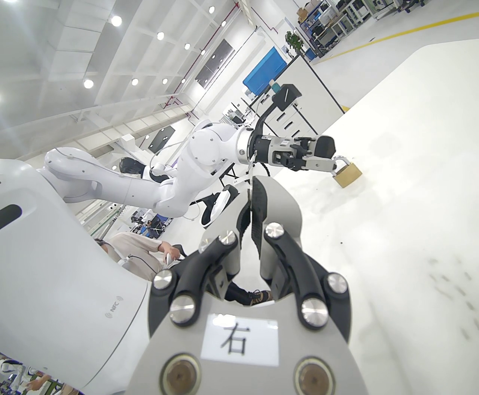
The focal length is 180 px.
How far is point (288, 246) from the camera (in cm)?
8.1
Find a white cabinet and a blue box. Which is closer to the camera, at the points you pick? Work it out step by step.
White cabinet: pixel (311, 85), depth: about 180.1 cm
Blue box: pixel (264, 74), depth: about 200.0 cm
Depths: 180.1 < 200.0
Answer: white cabinet
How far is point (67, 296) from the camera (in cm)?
26.0
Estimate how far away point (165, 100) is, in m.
5.68
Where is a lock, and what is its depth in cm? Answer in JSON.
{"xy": [348, 175], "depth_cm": 32.9}
